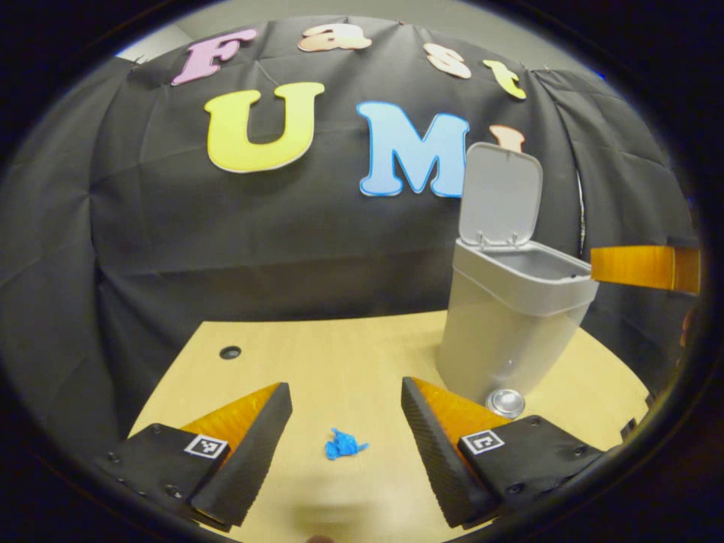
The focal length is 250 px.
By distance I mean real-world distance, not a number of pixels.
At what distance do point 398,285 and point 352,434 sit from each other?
491 mm

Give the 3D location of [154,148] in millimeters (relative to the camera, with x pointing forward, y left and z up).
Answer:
(438, 621, 448)

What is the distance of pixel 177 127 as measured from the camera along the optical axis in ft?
1.431

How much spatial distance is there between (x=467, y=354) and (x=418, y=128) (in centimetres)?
66.7

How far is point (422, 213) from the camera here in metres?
0.659

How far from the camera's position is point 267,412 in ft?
0.301

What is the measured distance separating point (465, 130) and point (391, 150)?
286 mm

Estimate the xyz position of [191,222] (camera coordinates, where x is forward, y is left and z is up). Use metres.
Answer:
(0.551, 0.480, 0.166)

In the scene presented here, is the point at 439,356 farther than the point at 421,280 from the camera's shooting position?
No

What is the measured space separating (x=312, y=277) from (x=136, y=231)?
623 mm

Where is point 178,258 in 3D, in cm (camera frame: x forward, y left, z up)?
(57.6, 55.2, 5.0)

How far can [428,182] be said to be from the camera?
0.636 m

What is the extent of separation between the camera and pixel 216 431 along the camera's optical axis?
0.067m

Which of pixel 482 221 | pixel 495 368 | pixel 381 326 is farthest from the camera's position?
pixel 381 326

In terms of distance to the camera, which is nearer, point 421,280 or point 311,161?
point 311,161

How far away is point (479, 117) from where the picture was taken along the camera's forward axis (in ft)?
1.937

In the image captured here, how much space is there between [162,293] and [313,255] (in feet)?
1.795

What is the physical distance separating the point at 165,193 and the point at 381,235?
26.23 inches

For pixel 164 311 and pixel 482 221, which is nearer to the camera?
pixel 482 221

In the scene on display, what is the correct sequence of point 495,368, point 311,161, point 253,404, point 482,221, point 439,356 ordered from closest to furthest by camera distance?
point 253,404
point 495,368
point 482,221
point 439,356
point 311,161

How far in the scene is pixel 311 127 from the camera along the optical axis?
20.70 inches

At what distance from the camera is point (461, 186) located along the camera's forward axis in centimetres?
65.5

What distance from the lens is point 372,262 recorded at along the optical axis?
0.682 metres
